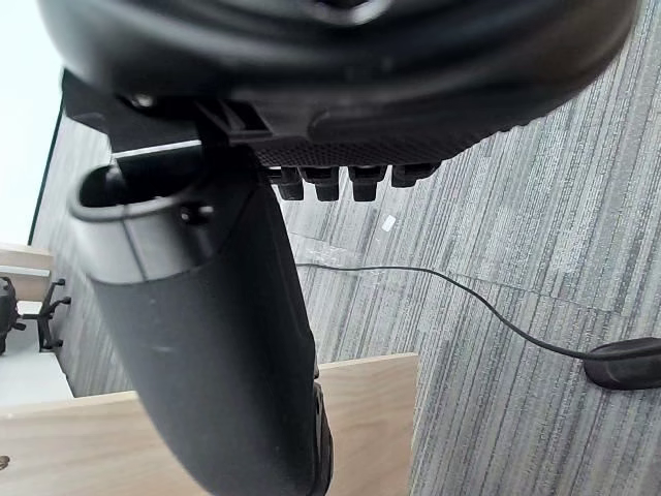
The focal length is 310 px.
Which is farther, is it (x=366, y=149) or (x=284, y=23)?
(x=366, y=149)

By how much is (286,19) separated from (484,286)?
0.661m

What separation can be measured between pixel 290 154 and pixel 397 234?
28.41 inches

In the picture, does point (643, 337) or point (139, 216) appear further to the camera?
point (643, 337)

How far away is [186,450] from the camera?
6.4cm

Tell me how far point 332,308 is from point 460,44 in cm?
84.5

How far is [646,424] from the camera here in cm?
44.4

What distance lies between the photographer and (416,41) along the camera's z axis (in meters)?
0.042

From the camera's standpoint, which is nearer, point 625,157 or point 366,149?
point 366,149

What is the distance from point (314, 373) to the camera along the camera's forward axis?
0.087 metres

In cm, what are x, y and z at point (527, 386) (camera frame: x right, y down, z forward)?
(33.4, 23.9, 54.8)

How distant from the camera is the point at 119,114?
0.048m

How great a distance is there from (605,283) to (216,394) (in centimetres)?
63.7

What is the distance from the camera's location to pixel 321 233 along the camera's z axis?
93.6cm

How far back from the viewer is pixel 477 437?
0.583 m

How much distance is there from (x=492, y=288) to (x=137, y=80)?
2.176ft

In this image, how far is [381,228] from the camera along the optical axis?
80.2cm

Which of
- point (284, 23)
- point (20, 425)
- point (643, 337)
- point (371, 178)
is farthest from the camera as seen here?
point (643, 337)

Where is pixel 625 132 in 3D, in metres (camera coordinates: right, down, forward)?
(0.482, -0.198, 0.514)

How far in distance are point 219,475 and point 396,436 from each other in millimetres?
545

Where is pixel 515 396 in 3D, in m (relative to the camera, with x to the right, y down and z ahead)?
(0.319, 0.259, 0.556)

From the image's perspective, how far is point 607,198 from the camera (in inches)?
20.36

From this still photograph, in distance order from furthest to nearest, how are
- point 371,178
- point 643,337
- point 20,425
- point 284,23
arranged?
1. point 643,337
2. point 20,425
3. point 371,178
4. point 284,23
